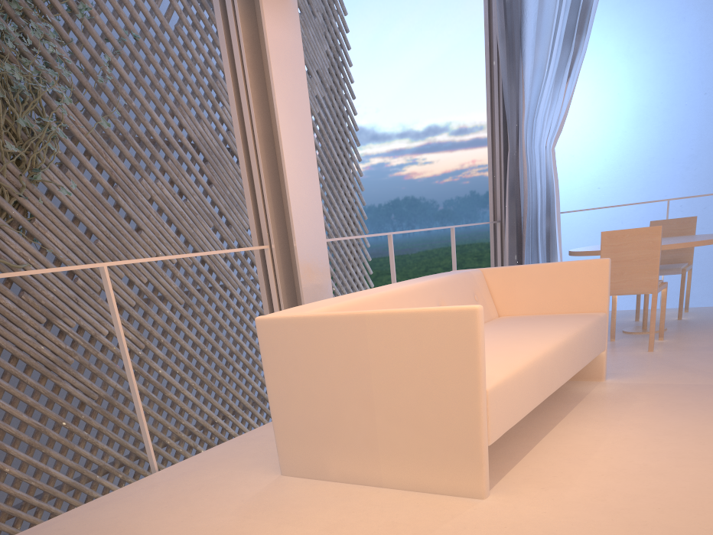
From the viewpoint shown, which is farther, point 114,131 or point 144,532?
point 114,131

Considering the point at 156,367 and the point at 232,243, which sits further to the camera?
the point at 232,243

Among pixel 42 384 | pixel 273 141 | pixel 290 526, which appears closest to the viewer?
pixel 290 526

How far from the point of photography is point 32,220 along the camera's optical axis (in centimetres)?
302

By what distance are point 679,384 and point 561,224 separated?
807 centimetres

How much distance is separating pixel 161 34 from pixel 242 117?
2.21 meters

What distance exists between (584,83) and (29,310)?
8.14m

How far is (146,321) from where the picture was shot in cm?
349

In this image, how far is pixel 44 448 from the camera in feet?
9.12

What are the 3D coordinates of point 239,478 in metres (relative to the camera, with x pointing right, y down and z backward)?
(-0.27, 0.46, -1.38)

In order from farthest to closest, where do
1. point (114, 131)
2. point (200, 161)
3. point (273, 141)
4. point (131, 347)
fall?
point (200, 161) > point (114, 131) > point (131, 347) > point (273, 141)

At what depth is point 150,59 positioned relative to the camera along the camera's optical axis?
387 cm

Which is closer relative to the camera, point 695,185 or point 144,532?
point 144,532

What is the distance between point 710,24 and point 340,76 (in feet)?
16.9

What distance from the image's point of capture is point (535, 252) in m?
3.45

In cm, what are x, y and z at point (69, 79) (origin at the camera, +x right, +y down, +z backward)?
(-128, -77, -334)

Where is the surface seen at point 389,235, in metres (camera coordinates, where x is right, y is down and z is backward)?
(0.13, -0.11, -2.58)

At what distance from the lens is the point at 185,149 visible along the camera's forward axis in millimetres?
4088

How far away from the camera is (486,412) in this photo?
1113mm

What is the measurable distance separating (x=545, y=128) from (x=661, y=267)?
0.89 m

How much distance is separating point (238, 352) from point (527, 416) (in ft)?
9.19

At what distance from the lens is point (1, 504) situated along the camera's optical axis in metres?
2.54

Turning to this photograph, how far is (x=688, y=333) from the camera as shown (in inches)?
99.7
